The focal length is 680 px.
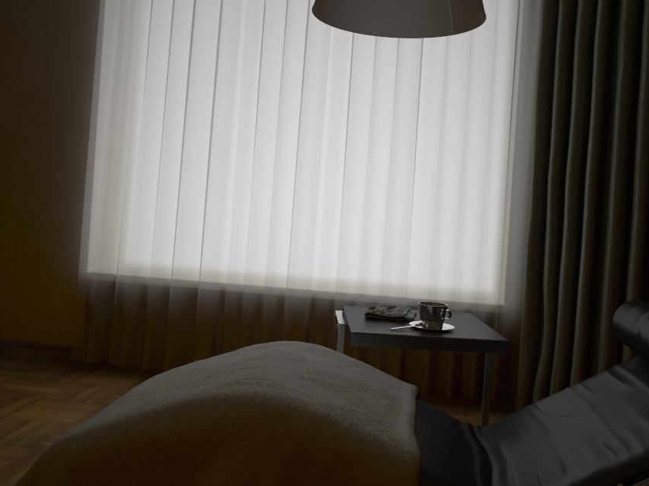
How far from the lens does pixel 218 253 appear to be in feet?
10.8

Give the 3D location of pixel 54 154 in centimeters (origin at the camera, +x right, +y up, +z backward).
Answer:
(-138, 45, -347)

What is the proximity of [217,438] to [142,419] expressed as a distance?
17 cm

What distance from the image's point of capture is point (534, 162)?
2973 millimetres

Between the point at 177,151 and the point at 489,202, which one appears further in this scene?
the point at 177,151

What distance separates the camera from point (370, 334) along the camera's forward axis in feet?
6.94

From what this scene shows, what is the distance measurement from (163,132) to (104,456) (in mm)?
2100

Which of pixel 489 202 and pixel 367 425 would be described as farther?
pixel 489 202

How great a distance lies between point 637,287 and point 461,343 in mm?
928

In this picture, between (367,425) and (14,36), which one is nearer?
(367,425)

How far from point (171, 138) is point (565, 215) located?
187 centimetres

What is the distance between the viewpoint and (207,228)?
3.27 metres

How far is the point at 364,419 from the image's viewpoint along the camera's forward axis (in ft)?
4.87

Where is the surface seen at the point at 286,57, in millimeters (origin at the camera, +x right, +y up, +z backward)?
(-182, 884, -3189)

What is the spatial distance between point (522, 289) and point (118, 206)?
6.53ft

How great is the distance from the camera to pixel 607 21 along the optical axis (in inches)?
106

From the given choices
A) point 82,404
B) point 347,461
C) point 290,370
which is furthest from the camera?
point 82,404

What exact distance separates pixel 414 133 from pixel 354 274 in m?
0.72

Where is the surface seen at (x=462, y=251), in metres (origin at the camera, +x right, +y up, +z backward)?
(0.64, -0.04, -3.13)

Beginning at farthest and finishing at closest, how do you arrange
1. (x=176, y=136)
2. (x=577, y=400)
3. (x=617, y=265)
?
(x=176, y=136)
(x=617, y=265)
(x=577, y=400)

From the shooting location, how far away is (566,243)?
283 centimetres

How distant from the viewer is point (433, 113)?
10.3ft

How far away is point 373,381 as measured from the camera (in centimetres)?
180
